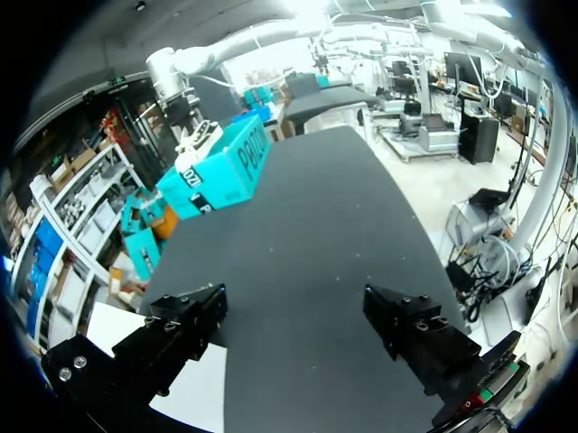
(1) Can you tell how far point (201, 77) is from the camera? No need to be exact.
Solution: About 124 cm
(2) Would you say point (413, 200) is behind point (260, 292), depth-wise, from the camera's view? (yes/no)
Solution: Yes
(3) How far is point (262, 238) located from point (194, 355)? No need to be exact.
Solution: About 34 cm
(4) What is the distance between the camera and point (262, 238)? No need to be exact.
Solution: About 40 cm
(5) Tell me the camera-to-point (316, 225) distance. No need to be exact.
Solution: About 38 cm
